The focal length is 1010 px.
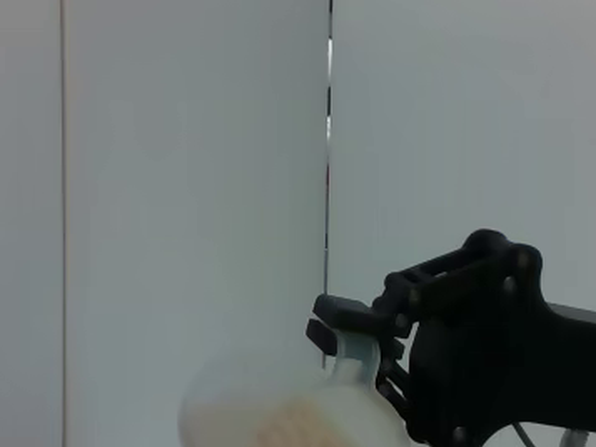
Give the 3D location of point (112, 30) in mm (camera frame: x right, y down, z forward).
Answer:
(-135, -141, 743)

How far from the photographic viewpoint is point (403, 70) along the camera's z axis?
3.316 ft

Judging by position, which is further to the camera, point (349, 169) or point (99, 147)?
point (349, 169)

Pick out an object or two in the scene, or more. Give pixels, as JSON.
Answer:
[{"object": "cup", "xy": [294, 446]}]

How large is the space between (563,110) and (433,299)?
55.3 centimetres

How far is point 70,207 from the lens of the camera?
0.70 m

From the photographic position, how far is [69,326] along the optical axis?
0.70 meters

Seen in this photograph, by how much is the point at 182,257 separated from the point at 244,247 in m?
0.10

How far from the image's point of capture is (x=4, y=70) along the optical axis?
646 mm

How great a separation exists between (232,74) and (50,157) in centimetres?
24.6

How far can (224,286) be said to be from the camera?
876 mm

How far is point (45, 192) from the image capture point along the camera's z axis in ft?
2.22

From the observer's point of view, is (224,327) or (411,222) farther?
(411,222)

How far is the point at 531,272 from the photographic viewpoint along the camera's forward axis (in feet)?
1.41

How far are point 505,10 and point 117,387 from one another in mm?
498

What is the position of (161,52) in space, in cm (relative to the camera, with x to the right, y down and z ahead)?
(-10.6, -13.3, 79.5)

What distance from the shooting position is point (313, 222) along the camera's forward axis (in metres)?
1.02

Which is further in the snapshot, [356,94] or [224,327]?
[356,94]
